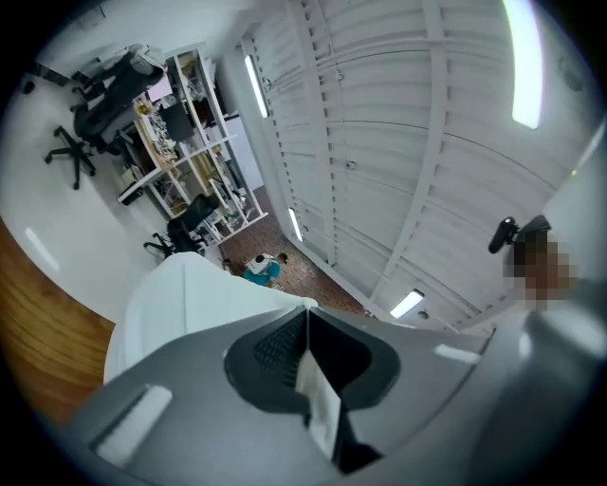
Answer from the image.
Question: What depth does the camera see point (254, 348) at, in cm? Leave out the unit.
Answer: 6.9

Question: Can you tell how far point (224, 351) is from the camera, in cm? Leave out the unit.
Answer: 6.3

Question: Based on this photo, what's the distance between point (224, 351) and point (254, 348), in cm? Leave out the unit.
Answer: 1.8

